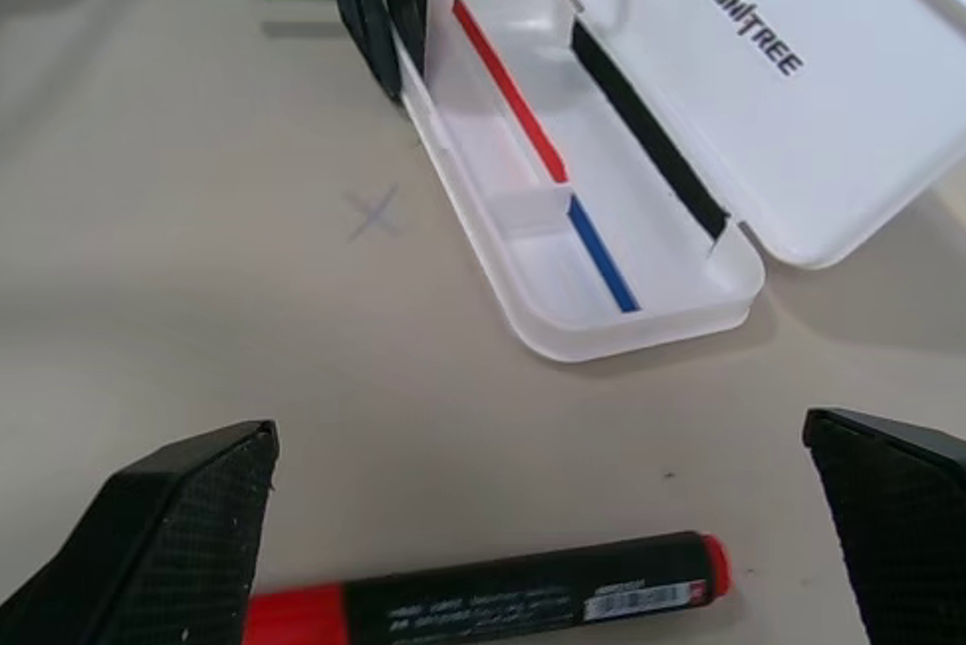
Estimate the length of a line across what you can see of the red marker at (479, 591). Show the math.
True size: about 1.7 cm
Edge pixels: (476, 563), (486, 639)
Size in the image = sqrt((486 - 476)^2 + (639 - 563)^2) = 77 px
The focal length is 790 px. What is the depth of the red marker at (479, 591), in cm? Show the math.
Depth = focal length * true size / size in the image = 790 * 1.7 / 77 = 17.4 cm
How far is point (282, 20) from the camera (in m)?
0.328
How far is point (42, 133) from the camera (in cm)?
27.2
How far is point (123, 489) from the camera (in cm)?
7.3
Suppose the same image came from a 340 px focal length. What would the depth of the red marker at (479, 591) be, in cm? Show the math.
Depth = focal length * true size / size in the image = 340 * 1.7 / 77 = 7.5 cm
